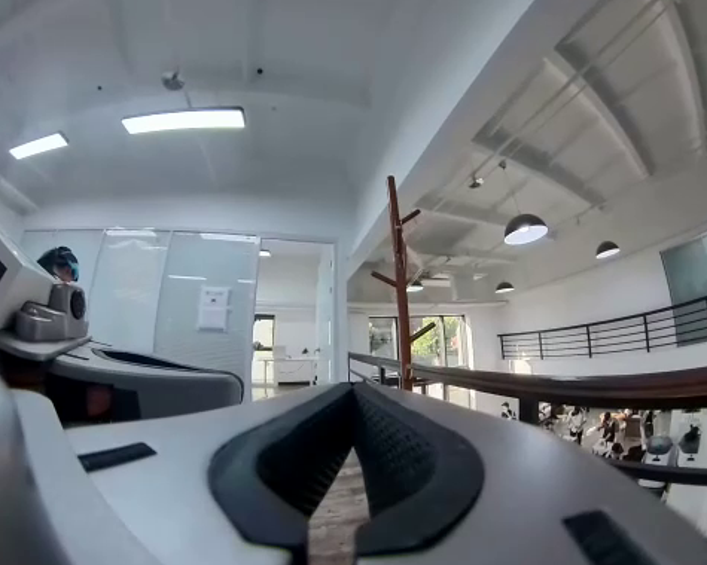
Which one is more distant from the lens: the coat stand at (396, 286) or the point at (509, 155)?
The point at (509, 155)
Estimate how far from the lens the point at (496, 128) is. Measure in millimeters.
Approximately 2276 mm
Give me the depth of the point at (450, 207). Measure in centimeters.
Approximately 378.6 cm
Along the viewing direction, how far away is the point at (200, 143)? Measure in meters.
Approximately 2.107 m
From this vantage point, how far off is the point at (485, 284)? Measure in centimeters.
Approximately 546.3 cm
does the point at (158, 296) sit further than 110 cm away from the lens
Yes
